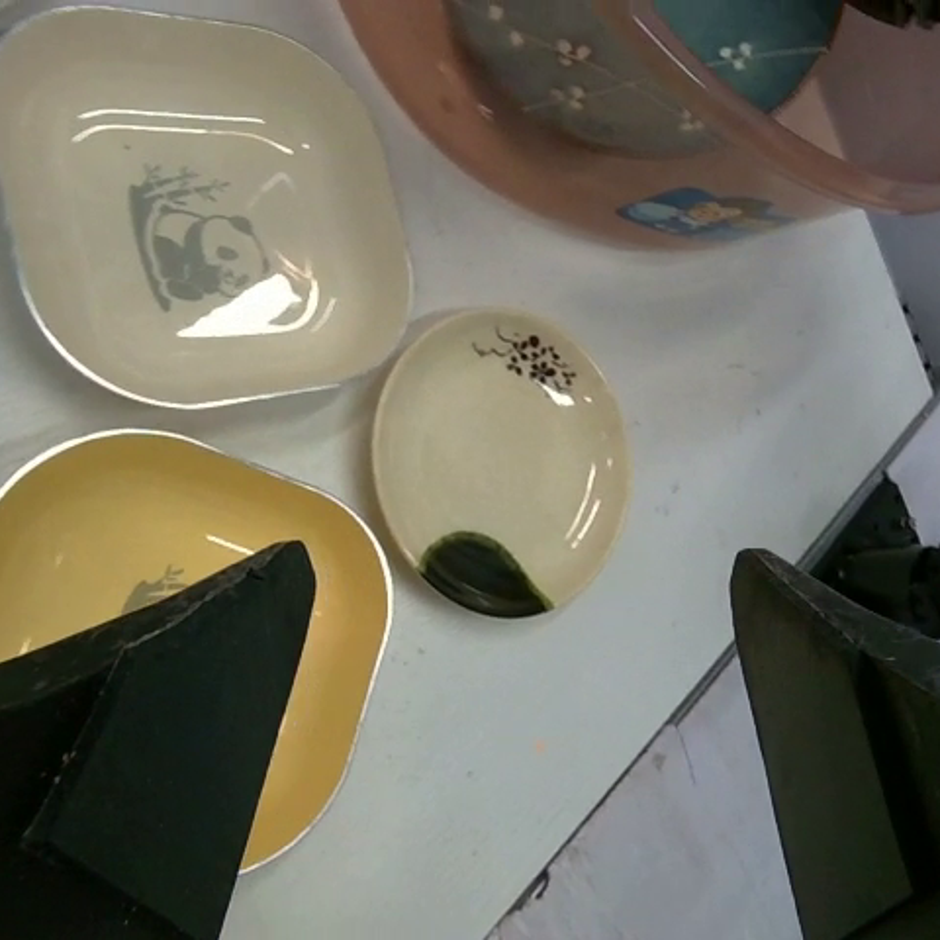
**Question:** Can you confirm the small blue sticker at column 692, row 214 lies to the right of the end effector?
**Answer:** Yes.

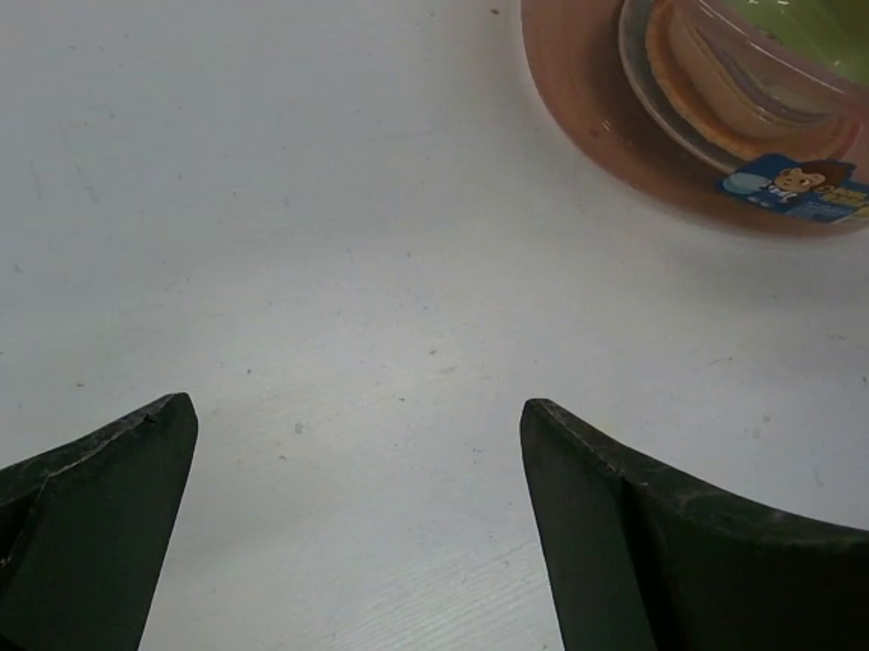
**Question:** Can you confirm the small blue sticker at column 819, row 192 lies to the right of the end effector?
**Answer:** Yes.

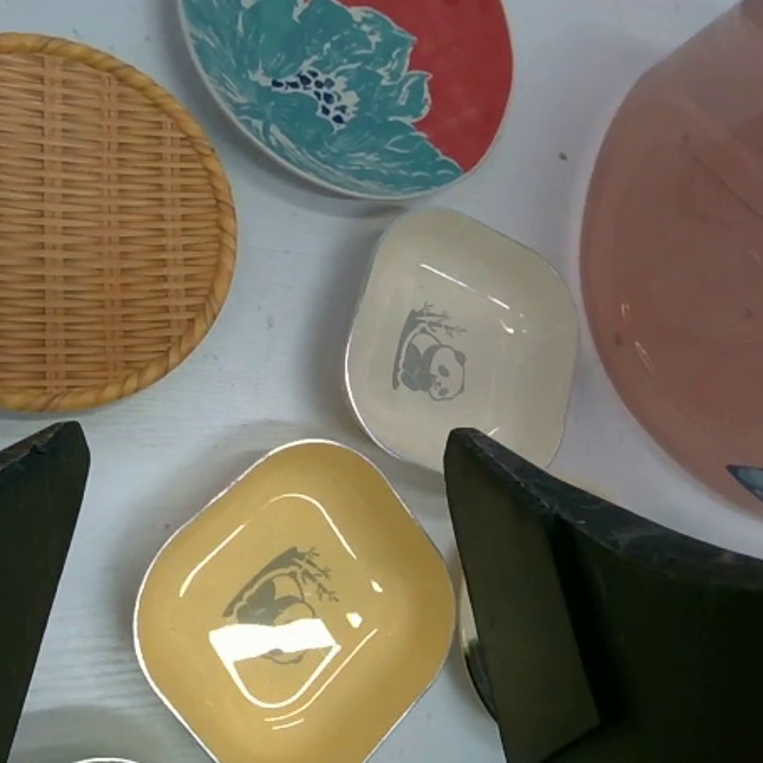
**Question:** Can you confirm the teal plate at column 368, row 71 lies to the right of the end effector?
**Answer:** Yes.

